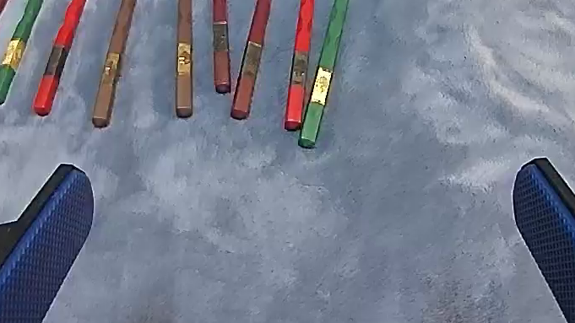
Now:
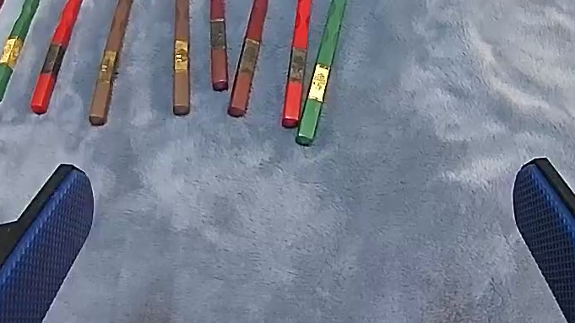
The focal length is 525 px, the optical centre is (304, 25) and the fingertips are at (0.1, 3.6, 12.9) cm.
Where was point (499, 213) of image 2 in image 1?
[499, 216]
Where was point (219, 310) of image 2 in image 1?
[220, 312]
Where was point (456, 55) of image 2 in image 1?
[457, 58]
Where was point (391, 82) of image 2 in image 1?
[392, 85]
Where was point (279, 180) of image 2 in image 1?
[281, 183]
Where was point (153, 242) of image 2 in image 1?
[154, 244]
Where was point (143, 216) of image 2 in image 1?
[144, 218]
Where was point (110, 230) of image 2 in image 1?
[111, 232]
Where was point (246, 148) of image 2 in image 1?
[248, 150]
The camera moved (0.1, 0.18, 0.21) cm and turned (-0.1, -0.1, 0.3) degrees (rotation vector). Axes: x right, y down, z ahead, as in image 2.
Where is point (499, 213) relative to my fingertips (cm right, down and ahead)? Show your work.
In image 1: (499, 216)
Lens distortion: too large to triangulate
Depth by eye ≈ 19.5 cm
Right of the camera ≈ 8.0 cm
Down from the camera ≈ 7.8 cm
Offset = (right, down, depth) − fingertips = (8.0, 7.8, 19.5) − (0.1, 3.6, 12.9) = (7.9, 4.2, 6.6) cm
Would closing now pinch that exact spot? no
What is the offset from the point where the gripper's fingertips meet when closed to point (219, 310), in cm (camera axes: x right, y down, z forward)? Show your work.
In image 1: (220, 312)
Lens distortion: too large to triangulate
Depth by eye ≈ 17.1 cm
Right of the camera ≈ -3.2 cm
Down from the camera ≈ 10.5 cm
Offset = (right, down, depth) − fingertips = (-3.2, 10.5, 17.1) − (0.1, 3.6, 12.9) = (-3.3, 6.9, 4.2) cm
Would closing now pinch that exact spot? no
